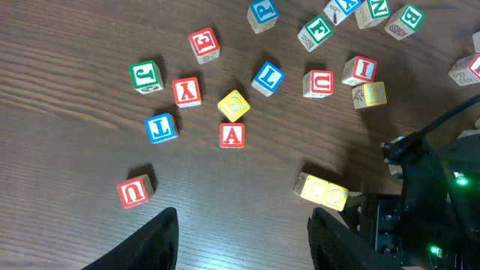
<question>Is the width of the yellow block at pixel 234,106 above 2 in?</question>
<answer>Nope.</answer>
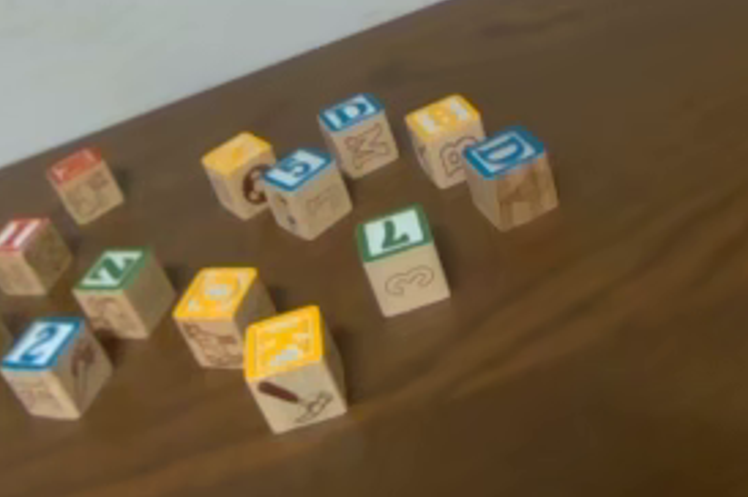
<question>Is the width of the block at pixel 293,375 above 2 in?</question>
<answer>Nope.</answer>
